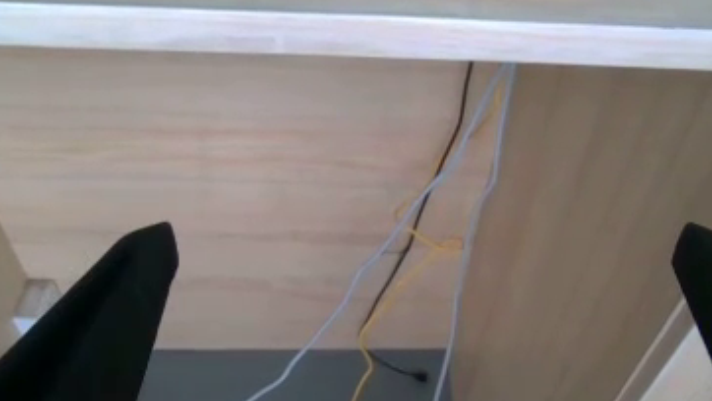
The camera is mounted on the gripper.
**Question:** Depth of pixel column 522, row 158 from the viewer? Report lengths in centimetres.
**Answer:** Approximately 78.0cm.

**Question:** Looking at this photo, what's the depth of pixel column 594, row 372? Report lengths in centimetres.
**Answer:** Approximately 55.2cm.

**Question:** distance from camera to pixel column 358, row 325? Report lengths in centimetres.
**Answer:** Approximately 118.4cm.

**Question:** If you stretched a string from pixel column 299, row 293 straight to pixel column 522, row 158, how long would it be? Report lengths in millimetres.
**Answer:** Approximately 511mm.

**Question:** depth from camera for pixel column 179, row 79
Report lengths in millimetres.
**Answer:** Approximately 854mm.

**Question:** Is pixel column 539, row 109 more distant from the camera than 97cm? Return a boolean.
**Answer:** False

